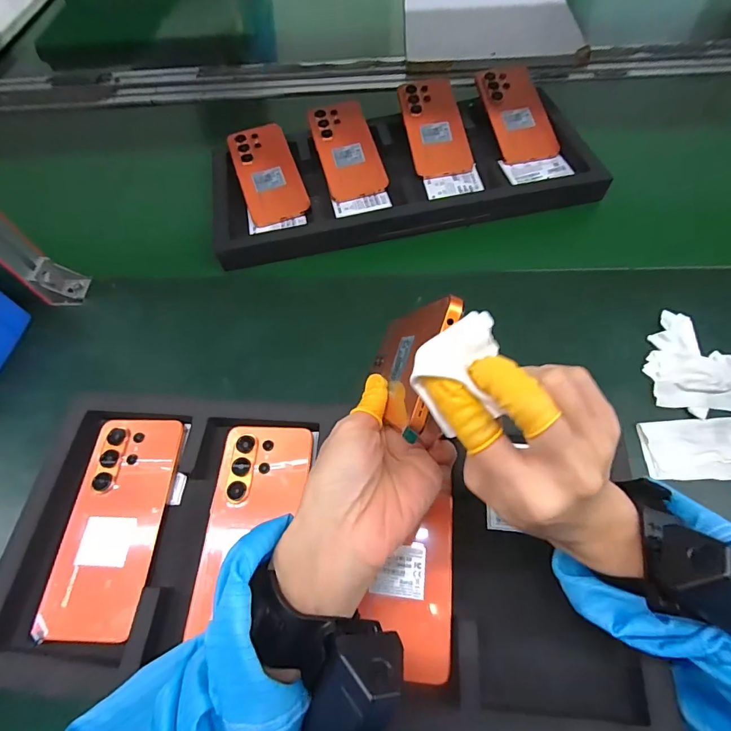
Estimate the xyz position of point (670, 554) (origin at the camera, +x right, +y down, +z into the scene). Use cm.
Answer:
(15.0, 9.3, 20.6)

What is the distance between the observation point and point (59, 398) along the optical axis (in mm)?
405

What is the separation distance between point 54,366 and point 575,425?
0.480 m

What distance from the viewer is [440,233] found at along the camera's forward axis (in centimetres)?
55.6

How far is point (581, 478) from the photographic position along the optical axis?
19.0 cm

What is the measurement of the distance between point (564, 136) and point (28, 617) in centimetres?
74.7

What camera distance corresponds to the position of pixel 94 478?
0.358 meters

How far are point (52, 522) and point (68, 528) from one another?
0.014m

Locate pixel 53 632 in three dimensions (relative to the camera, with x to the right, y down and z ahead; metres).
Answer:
(-0.228, 0.195, 0.305)

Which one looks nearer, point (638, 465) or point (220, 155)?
point (638, 465)

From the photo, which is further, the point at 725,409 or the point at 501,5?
the point at 501,5

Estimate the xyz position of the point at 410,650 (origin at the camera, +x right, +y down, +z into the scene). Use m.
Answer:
(0.032, 0.199, 0.292)

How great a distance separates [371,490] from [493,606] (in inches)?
6.40

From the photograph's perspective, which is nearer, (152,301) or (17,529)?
(17,529)

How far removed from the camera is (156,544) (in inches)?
13.29

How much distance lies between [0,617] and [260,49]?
5.074ft

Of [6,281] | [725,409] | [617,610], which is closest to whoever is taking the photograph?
[617,610]

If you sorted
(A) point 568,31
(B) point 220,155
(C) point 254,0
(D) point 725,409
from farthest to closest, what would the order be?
(C) point 254,0, (A) point 568,31, (B) point 220,155, (D) point 725,409

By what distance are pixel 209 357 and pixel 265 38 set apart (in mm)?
1334

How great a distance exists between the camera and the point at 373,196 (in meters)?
0.539

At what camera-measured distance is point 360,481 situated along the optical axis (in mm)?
223

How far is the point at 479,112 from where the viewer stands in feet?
1.870

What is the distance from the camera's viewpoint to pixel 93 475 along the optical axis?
36.0cm
